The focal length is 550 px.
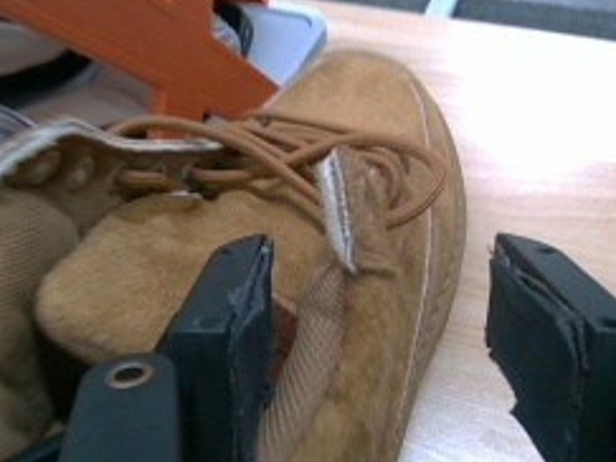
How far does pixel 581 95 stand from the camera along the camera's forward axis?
32.0 centimetres

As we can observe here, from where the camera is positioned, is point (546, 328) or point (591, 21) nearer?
point (546, 328)

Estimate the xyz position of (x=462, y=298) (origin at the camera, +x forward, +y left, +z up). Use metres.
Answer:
(0.250, -0.071, -0.031)

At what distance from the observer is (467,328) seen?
0.241 m

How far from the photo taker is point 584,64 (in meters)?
0.336

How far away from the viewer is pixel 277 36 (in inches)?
14.33

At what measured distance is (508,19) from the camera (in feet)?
4.556

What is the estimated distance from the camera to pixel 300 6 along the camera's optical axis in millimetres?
382

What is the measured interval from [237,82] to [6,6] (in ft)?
0.433

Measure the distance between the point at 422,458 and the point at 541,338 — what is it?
151mm

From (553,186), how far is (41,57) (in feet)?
1.017

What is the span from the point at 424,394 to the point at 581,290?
0.159 metres

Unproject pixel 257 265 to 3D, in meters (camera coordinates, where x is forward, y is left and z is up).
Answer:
(0.091, 0.008, -0.006)

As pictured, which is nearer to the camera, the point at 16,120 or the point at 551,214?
the point at 16,120

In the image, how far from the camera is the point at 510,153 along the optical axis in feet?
0.980

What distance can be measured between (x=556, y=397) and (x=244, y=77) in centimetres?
23.5

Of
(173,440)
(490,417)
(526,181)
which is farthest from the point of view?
(526,181)

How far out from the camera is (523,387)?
8.7 centimetres

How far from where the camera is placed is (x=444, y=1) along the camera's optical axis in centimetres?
139.1

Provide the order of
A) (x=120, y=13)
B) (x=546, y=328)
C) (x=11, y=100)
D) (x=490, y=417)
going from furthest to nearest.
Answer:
(x=11, y=100)
(x=490, y=417)
(x=120, y=13)
(x=546, y=328)

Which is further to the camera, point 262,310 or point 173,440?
point 262,310

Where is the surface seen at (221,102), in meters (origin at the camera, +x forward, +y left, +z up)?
(0.265, 0.040, 0.061)

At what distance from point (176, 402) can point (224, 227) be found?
9.1 cm
